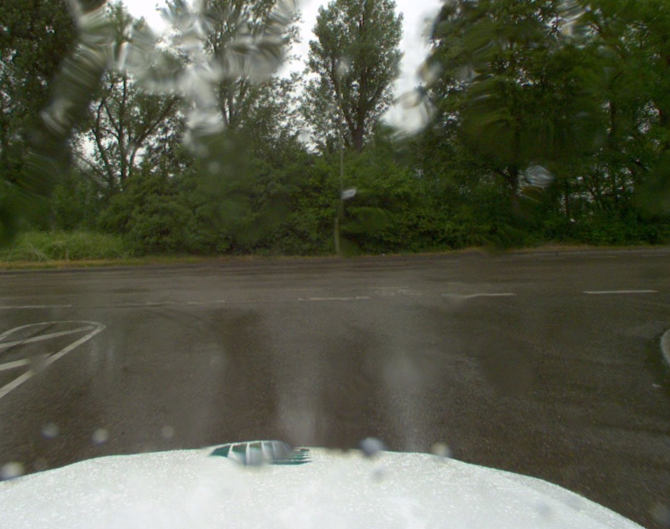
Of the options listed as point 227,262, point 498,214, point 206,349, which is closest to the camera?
point 206,349

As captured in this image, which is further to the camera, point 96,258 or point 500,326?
point 96,258

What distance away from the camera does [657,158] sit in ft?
92.1

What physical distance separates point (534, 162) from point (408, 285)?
19121 millimetres

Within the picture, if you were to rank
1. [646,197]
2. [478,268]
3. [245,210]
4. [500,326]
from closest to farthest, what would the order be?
[500,326], [478,268], [245,210], [646,197]

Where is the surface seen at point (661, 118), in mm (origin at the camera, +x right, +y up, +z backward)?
(14694, 6709, -28584)

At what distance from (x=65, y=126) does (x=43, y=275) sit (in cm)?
1825

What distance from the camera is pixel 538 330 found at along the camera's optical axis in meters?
8.62

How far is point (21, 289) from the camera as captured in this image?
14.2 meters

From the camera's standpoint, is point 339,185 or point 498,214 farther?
point 498,214

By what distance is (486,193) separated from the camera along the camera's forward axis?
1258 inches

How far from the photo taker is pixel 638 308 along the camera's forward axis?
35.1 feet

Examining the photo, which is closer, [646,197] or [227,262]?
[227,262]

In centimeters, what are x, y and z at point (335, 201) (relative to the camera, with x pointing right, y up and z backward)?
(-11, 272, -2489)

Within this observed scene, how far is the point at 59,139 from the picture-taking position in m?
33.2

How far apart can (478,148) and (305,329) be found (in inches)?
753

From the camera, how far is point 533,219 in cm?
2782

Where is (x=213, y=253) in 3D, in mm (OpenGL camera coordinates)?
(-5151, 470, -23526)

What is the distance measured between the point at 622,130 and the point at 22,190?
32193 millimetres

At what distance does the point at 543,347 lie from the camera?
24.5 feet

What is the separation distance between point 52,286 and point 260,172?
12376 millimetres

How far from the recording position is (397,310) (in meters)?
10.1

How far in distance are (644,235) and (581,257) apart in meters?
8.39
